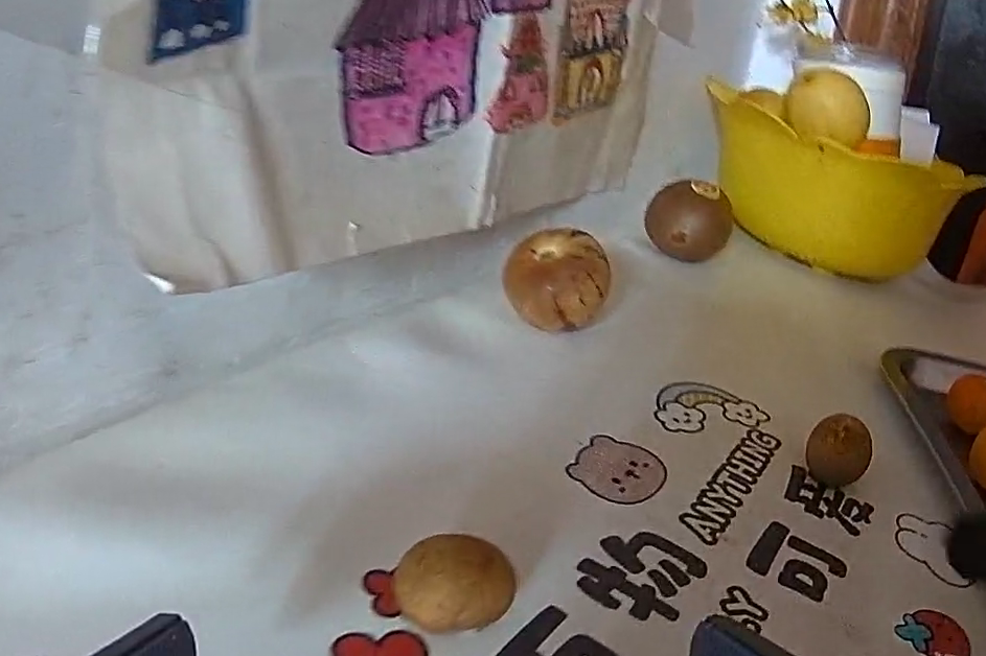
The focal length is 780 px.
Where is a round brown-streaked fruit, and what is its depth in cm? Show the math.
Location: (455, 584)
Edges: (394, 589), (515, 575)
Size in the image = √((515 - 394)² + (589 - 575)²) = 122 px
True size ≈ 3.0 cm
Depth = focal length × true size / size in the image = 780 × 3.0 / 122 = 19.2 cm
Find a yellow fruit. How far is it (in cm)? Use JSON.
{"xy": [827, 102], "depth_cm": 39.4}
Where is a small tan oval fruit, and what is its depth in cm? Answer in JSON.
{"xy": [687, 220], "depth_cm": 44.0}
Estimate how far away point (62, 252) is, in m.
0.207
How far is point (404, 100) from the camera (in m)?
0.284
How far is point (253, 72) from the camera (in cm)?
22.6
